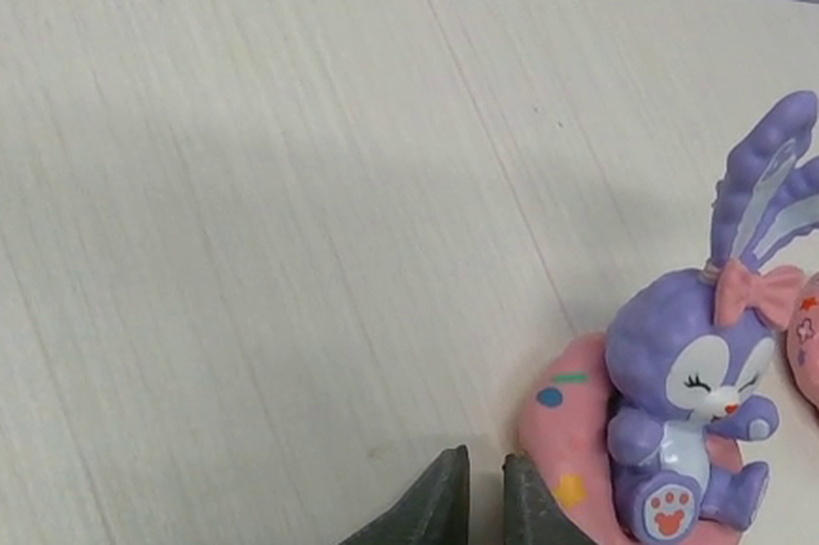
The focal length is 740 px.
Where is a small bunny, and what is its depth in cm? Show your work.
Pixel: (691, 346)
Endpoints: (631, 535), (817, 118)
Apparent size = sqrt((817 - 631)^2 + (535 - 118)^2) = 457 px
True size ≈ 8.2 cm
Distance = focal length * true size / apparent size = 740 * 8.2 / 457 = 13.3 cm
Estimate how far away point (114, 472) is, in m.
0.120
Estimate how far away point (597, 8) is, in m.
0.239
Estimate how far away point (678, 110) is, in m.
0.245
